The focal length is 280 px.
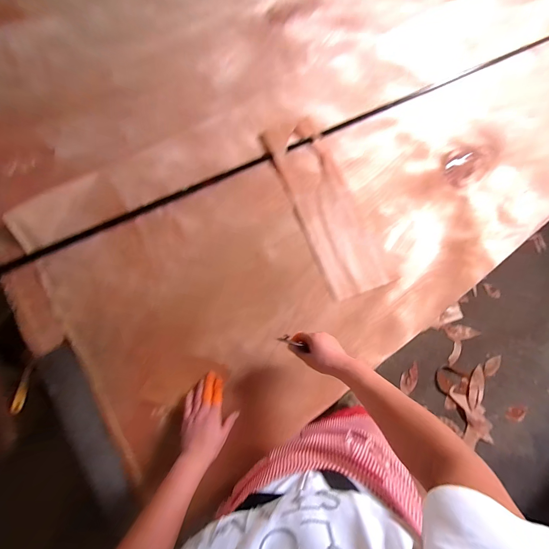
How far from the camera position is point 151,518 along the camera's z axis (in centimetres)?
40.9

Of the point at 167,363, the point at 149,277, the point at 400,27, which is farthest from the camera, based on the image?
the point at 400,27

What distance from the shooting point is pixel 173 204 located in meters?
0.72

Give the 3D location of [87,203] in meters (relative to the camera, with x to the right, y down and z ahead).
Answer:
(-0.497, -0.190, 0.748)

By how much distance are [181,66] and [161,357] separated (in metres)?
0.80

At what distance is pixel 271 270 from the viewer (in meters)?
0.67

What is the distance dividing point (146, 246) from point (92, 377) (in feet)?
1.06

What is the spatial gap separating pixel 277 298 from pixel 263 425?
27.0 cm

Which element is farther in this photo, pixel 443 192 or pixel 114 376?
pixel 443 192

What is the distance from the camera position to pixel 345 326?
2.093 feet

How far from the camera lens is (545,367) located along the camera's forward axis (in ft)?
4.25

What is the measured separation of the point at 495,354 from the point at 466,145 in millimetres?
1062

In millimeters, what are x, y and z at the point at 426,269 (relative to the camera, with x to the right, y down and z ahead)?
(366, -12, 666)

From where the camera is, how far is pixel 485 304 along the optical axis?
1.42 m

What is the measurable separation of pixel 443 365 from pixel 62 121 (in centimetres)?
172.4

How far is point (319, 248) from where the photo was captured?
0.69 metres

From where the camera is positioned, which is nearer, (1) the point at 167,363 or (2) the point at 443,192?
(1) the point at 167,363

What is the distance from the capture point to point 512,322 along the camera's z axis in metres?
1.39

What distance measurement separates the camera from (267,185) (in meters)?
0.72

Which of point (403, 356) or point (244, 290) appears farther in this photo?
point (403, 356)

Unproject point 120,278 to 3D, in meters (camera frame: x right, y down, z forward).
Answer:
(-0.372, 0.010, 0.677)

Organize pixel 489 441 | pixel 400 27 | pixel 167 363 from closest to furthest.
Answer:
pixel 167 363, pixel 400 27, pixel 489 441

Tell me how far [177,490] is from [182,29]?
112.4cm
